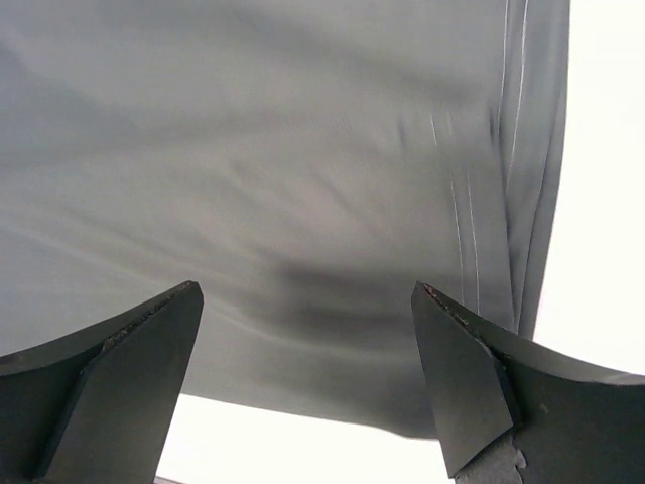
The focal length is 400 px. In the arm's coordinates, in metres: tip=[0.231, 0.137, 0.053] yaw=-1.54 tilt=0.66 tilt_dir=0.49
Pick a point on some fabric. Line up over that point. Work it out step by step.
Fabric: pixel (303, 156)
Going straight down, the gripper lands at: (341, 254)
Offset right in the image: about -0.020 m
Offset up in the image: about 0.046 m
Image right, in the arm's axes = (cos(yaw), sin(yaw)) = (cos(-1.54), sin(-1.54)) = (0.031, -1.000)
Image up, in the arm's axes = (-sin(yaw), cos(yaw)) = (1.000, 0.031)
Move = offset right * image right + offset up * image up = -0.020 * (0.031, -1.000) + 0.046 * (1.000, 0.031) = (0.045, 0.021) m
Goal = tip + move = (0.231, 0.137) + (0.045, 0.021) = (0.276, 0.158) m
Length of the move = sqrt(0.045^2 + 0.021^2) = 0.050 m
Lined up before the move (within 0.02 m)? 0.050 >= 0.02, so no
